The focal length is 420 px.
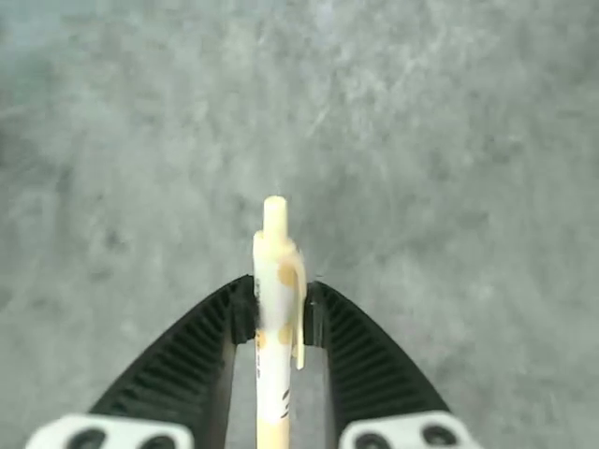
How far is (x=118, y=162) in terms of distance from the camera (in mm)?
139

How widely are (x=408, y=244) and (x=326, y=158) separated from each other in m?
0.044

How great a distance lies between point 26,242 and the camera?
0.155 m

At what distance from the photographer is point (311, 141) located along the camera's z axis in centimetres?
13.5

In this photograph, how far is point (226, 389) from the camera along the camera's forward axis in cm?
9.8

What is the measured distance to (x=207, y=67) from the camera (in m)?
0.124

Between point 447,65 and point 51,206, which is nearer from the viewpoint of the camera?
point 447,65

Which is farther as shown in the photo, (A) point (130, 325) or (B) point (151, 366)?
(A) point (130, 325)

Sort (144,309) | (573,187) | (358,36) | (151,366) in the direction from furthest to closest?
(144,309), (573,187), (358,36), (151,366)

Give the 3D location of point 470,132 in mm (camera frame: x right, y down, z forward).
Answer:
(50, -29, 132)

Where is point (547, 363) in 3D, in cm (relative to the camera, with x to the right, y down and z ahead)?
(9.9, 5.8, 17.7)

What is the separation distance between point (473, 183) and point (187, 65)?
9.7cm

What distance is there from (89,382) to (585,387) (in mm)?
217

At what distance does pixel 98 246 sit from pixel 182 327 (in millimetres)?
71

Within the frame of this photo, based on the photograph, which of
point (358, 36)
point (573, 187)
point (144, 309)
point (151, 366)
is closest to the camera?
point (151, 366)

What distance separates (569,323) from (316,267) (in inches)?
4.05

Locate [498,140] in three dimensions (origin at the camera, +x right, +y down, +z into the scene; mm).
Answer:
(60, -27, 133)

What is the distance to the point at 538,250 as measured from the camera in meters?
0.152

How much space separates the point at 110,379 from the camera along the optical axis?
7.37 inches

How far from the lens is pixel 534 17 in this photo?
116 millimetres

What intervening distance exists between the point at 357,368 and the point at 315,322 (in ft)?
0.081

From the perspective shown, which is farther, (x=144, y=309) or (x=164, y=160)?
(x=144, y=309)

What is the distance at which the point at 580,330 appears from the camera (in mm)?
169
